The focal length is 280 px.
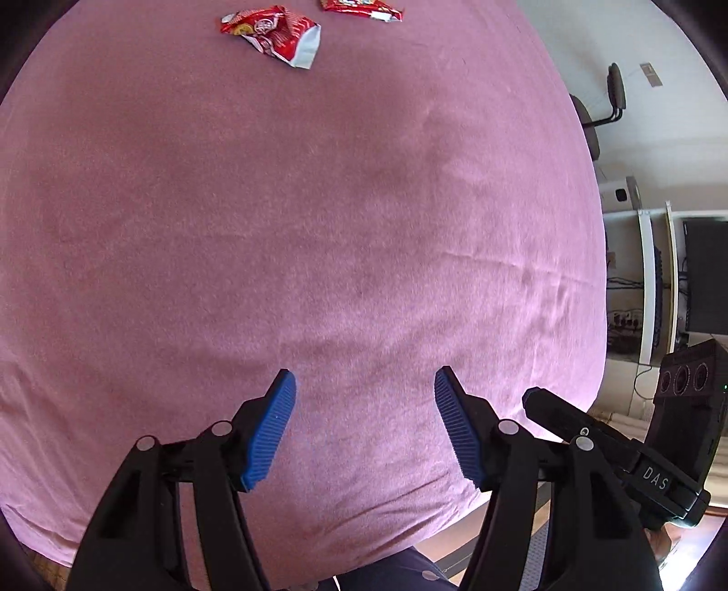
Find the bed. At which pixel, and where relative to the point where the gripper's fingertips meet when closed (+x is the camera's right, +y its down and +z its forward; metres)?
(318,227), offset (-0.035, -0.092, 0.071)

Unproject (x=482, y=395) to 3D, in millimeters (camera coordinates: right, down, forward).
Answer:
(131, 103, 284)

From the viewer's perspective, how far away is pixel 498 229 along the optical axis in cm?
28.4

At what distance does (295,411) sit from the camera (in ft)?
0.661

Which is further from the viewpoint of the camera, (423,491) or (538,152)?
(538,152)

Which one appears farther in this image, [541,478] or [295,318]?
[295,318]

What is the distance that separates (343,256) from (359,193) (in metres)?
0.054

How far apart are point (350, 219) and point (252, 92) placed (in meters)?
0.141

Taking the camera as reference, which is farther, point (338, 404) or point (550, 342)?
point (550, 342)

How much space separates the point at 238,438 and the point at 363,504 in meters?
0.227

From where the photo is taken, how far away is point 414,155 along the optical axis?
0.771 ft

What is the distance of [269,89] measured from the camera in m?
0.173

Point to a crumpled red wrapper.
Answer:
[272, 33]

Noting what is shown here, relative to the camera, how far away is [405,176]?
0.231m

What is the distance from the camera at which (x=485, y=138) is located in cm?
27.5

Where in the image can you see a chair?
(617,91)

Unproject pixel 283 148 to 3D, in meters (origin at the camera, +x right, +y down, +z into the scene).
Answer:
(-0.063, -0.119, 0.185)

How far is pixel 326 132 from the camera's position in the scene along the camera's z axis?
19.8 centimetres

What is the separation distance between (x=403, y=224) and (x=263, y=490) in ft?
0.853

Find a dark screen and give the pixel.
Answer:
(702,272)

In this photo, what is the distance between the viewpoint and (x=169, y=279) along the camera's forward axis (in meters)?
0.159
